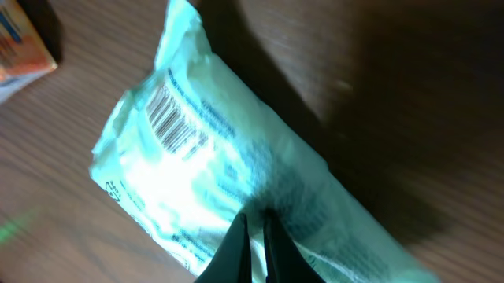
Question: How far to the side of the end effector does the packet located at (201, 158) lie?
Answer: 1.6 cm left

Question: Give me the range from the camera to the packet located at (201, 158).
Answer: 8.7 cm

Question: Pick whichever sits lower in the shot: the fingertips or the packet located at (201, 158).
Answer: the fingertips

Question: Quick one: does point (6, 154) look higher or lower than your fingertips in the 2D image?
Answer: higher

